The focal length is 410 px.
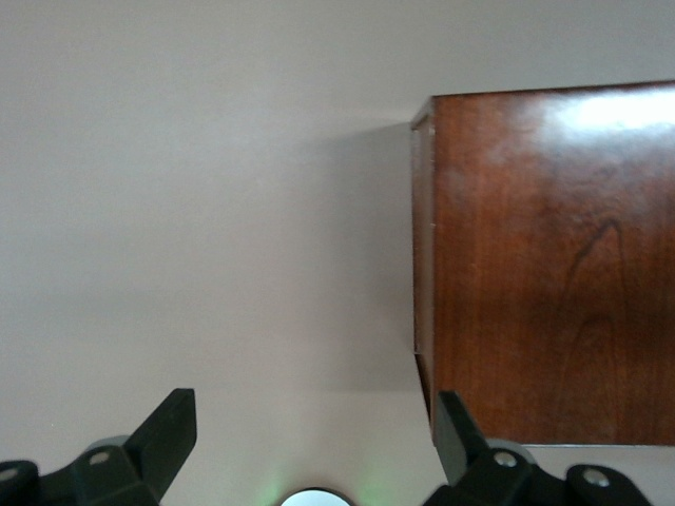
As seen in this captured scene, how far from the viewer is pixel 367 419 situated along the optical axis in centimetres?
65.2

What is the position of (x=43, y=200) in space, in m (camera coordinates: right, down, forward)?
(-0.452, -0.086, 0.616)

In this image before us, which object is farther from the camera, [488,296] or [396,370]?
[396,370]

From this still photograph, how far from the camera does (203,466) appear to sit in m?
0.696

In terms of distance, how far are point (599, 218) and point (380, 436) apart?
18.51 inches

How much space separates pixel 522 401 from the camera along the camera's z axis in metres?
0.400

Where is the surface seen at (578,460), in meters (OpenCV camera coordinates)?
(0.376, 0.321, 0.641)

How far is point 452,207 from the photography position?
0.366 m

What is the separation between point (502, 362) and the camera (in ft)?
1.290

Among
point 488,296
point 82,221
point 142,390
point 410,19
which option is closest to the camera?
point 488,296

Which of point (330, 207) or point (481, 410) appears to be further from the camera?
point (330, 207)

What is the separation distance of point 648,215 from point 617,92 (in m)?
0.110

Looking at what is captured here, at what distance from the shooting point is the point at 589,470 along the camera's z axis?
0.095m

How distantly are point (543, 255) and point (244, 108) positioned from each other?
1.397 feet

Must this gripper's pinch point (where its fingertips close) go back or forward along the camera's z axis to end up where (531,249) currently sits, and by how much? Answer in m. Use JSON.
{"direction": "forward", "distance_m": 0.204}

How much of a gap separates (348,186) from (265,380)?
0.333 meters

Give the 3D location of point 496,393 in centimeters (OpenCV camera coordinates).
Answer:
(15.3, 13.4, 40.1)

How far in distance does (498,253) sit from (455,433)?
0.916 feet

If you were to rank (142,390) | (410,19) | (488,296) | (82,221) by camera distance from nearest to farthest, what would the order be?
(488,296)
(410,19)
(82,221)
(142,390)

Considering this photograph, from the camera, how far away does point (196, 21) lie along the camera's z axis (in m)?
0.544

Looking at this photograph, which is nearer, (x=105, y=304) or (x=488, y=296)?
(x=488, y=296)

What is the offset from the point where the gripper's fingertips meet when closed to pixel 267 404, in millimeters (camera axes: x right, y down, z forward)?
(-109, 176, 497)

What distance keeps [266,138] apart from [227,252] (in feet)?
0.578

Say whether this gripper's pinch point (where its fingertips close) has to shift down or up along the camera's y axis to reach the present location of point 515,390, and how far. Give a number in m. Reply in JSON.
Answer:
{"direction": "down", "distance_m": 0.068}

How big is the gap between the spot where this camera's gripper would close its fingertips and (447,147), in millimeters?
269

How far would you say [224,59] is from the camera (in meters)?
0.552

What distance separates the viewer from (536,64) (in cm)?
52.3
